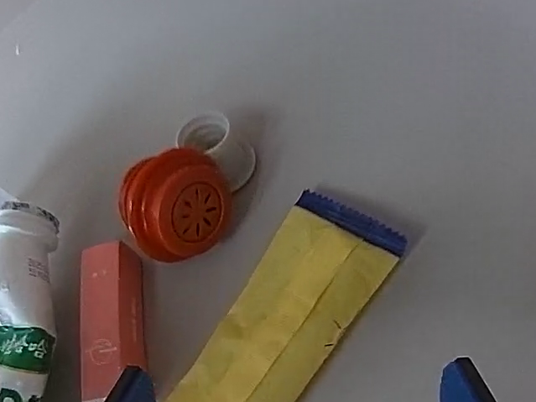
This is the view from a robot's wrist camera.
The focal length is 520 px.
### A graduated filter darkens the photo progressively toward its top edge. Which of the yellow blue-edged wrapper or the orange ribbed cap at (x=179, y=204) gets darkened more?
the orange ribbed cap

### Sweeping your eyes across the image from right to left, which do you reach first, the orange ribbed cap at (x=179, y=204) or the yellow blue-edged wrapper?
the yellow blue-edged wrapper

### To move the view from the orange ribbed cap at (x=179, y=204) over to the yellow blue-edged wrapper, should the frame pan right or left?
right

